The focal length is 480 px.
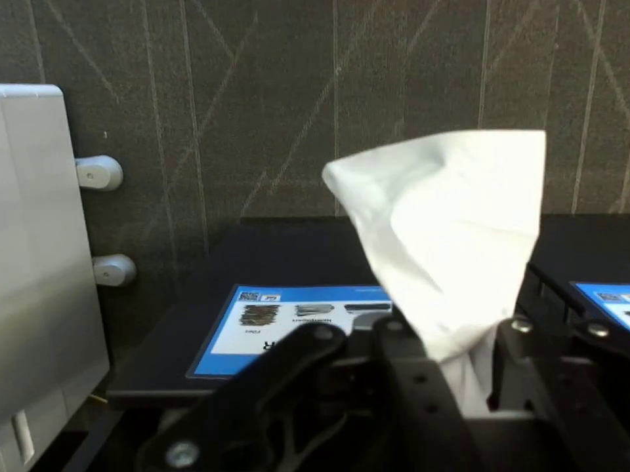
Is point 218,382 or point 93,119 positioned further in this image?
point 93,119

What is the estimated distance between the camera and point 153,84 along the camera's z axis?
1.029m

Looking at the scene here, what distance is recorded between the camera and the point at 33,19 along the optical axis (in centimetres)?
101.3

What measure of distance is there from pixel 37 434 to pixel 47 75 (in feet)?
2.408

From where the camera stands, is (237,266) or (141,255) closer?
(237,266)

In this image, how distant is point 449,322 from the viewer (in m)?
0.126

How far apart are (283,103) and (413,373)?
97.2cm

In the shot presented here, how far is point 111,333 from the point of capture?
1.220 metres

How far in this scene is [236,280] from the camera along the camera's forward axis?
0.709 metres

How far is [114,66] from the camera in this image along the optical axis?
3.364 feet

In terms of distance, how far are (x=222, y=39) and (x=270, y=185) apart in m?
0.313

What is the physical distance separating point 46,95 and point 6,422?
2.061 ft

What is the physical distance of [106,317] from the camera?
1.208 m

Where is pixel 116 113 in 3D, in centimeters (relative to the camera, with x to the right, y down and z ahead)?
(-42.5, -26.4, 105.3)

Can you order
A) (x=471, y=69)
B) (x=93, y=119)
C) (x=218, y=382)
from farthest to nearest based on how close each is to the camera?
(x=93, y=119) > (x=471, y=69) > (x=218, y=382)

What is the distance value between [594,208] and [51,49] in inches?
47.31

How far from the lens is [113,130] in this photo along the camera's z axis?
1.066 metres

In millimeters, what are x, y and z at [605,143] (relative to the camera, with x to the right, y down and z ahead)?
(605, -194, 979)

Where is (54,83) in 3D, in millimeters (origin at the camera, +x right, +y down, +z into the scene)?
(-549, -323, 1045)

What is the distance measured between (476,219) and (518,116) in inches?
37.77

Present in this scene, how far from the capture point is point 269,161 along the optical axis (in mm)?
1057

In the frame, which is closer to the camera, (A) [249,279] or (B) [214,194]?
(A) [249,279]

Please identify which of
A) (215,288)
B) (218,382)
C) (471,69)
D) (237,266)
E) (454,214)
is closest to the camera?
(454,214)
